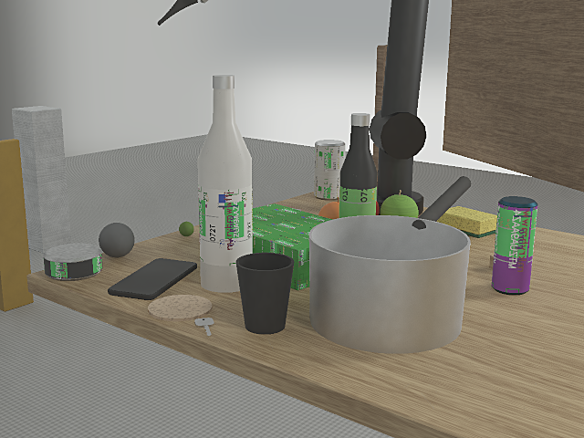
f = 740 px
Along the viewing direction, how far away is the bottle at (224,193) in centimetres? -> The depth is 101.0 centimeters.
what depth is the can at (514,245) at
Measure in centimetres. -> That's 102.5 centimeters.
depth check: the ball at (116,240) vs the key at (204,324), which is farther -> The farther one is the ball.
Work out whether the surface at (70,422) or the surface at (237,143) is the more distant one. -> the surface at (70,422)
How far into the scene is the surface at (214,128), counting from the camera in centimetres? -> 101.0 centimeters from the camera.
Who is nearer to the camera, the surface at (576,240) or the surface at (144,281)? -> The surface at (144,281), it seems.
